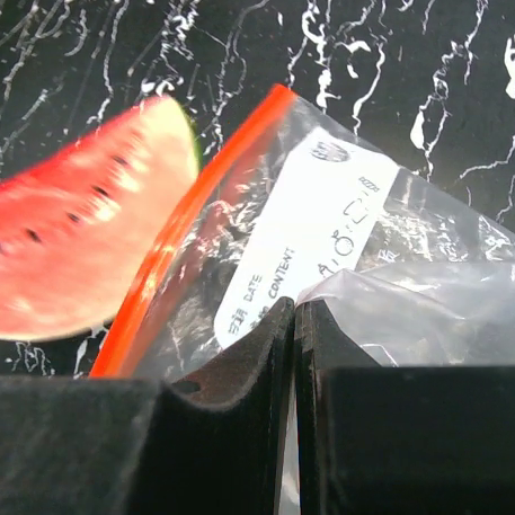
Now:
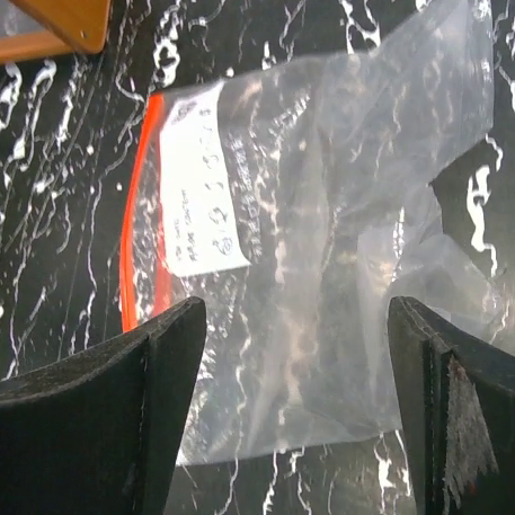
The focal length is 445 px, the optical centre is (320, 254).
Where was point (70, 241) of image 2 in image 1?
[84, 46]
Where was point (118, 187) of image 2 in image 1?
[151, 2]
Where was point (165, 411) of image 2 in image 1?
on the gripper
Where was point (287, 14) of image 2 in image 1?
out of view
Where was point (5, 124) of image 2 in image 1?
out of view
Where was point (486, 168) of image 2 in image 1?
out of view
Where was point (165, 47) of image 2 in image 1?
out of view
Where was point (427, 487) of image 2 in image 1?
on the gripper
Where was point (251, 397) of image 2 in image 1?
hidden
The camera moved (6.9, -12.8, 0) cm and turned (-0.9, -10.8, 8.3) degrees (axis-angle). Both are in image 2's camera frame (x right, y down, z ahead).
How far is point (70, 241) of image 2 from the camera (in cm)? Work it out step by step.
Same point in image 1: (84, 46)
Lens distortion: small
Without the rotation = (84, 46) rotated by (0.9, 10.8, -8.3) degrees = (156, 83)
Parallax in y = 83 - 241 = -158 px
Pixels from centre = 83 - 254 = -171 px
Depth = (focal length · move down - pixels from centre · move ahead) / parallax = (445 · (-12.8) - (-171) · 0) / (-158) = (-5696 - 0) / (-158) = -5696 / (-158) = 36.1 cm
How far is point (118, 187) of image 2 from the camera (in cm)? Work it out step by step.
Same point in image 1: (151, 2)
Lens distortion: small
Without the rotation = (151, 2) rotated by (0.9, 10.8, -8.3) degrees = (208, 28)
Parallax in y = 28 - 187 = -159 px
Pixels from centre = 28 - 254 = -226 px
Depth = (focal length · move down - pixels from centre · move ahead) / parallax = (445 · (-12.8) - (-226) · 0) / (-159) = (-5696 - 0) / (-159) = -5696 / (-159) = 35.8 cm
